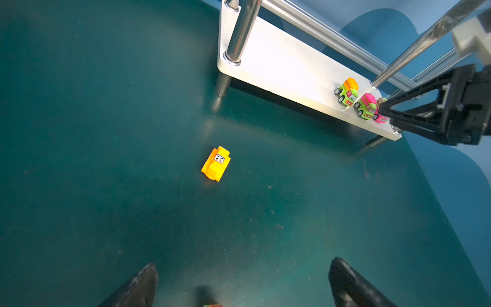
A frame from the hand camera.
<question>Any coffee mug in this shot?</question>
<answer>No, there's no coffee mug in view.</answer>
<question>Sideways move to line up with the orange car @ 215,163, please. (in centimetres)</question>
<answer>3.3 cm left</answer>
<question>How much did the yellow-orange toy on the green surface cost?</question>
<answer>I can't tell its price from a photo.</answer>
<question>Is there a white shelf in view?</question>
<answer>Yes, there's a white shelf near the top of the photo.</answer>
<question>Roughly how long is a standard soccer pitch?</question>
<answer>About 105 m</answer>
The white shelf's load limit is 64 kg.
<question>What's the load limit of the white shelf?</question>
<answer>64 kg</answer>
